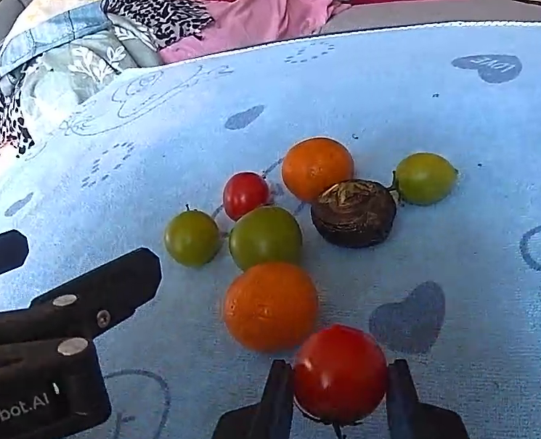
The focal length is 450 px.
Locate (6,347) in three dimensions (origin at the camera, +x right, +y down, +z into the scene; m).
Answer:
(-0.061, 0.027, 0.086)

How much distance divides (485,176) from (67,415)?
0.23m

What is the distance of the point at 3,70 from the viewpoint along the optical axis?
1.10 m

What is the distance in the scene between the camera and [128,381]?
0.19 meters

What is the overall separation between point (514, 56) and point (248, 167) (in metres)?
0.26

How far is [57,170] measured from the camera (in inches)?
16.56

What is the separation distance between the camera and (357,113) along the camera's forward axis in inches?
12.75

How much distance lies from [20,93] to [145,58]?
37.0 centimetres

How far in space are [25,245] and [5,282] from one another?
117 millimetres

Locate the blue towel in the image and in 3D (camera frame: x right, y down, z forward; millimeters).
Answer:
[486,238], at (101, 8, 192)

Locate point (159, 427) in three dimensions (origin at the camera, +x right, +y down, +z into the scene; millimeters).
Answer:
(-49, 85, 169)

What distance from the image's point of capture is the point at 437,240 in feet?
0.66

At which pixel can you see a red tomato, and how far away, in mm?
(341, 374), 105 mm

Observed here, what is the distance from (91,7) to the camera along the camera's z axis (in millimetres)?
1158

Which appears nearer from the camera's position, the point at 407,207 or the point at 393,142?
the point at 407,207

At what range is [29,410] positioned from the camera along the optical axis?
79 millimetres

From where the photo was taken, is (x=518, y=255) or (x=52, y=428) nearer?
(x=52, y=428)

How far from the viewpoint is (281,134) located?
33.1 cm

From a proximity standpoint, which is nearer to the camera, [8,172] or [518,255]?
[518,255]
